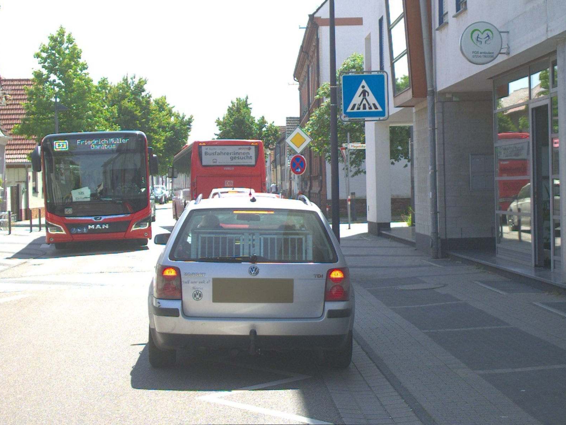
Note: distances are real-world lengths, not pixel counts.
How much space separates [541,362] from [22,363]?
14.8 ft

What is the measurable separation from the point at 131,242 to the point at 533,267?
15.9 metres

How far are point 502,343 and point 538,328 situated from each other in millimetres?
1020

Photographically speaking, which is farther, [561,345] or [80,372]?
[561,345]

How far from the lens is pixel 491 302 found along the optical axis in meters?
15.0

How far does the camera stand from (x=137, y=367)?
34.4ft

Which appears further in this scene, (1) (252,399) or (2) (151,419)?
(1) (252,399)

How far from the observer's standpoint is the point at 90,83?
55968mm

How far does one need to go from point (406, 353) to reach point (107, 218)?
1895cm

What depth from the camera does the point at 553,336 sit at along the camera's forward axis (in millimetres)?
11699

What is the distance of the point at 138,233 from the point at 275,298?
20322 mm

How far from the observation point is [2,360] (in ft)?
37.0

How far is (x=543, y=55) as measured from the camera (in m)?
16.8

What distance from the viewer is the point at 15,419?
821 centimetres

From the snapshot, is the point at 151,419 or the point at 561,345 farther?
the point at 561,345

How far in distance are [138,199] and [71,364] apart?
1889 cm

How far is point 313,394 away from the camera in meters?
9.10

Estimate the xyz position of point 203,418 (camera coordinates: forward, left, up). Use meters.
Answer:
(8.13, 0.53, -1.37)

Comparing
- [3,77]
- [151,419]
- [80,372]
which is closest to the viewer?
[151,419]

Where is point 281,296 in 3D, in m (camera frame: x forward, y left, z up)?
(9.49, 0.01, -0.65)

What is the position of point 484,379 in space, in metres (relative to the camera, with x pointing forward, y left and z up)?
(9.59, -1.59, -1.31)

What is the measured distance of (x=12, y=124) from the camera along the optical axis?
56.2 meters

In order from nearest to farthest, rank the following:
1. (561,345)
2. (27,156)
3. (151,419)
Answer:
(151,419), (561,345), (27,156)
